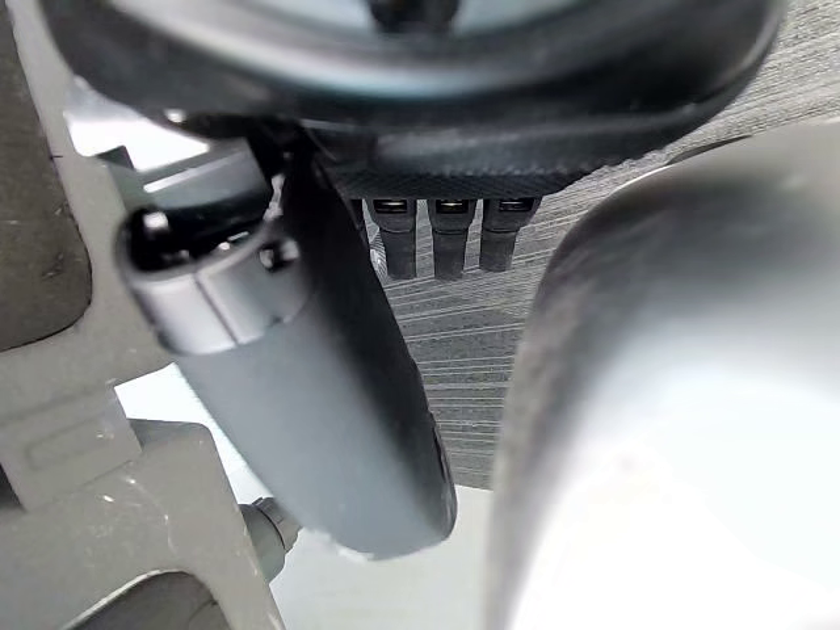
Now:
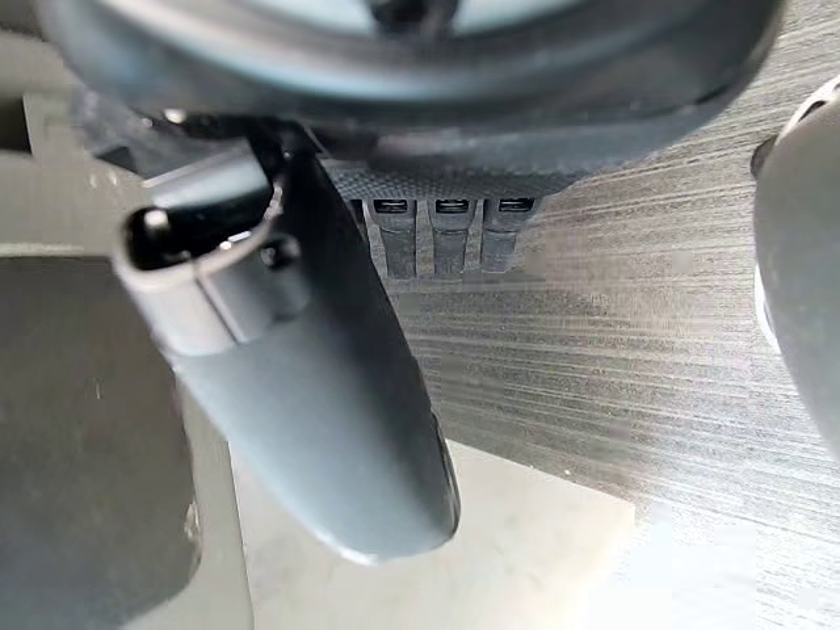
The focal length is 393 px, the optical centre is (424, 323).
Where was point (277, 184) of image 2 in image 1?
on the gripper
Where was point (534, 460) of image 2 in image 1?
hidden
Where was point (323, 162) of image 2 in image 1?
on the gripper
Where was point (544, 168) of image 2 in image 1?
on the gripper
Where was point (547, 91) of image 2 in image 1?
on the gripper
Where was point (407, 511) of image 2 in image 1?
on the gripper
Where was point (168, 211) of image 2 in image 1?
on the gripper
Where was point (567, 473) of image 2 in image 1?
hidden
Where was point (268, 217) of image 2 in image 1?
on the gripper
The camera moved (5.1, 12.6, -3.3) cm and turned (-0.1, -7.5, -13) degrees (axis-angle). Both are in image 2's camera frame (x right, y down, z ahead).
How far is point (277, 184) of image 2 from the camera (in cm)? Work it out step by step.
Match in image 1: it moves with the camera, so can't triangulate
Estimated depth ≈ 5.3 cm
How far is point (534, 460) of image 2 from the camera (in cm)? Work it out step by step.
Match in image 1: hidden, so can't triangulate
Estimated depth ≈ 78.5 cm
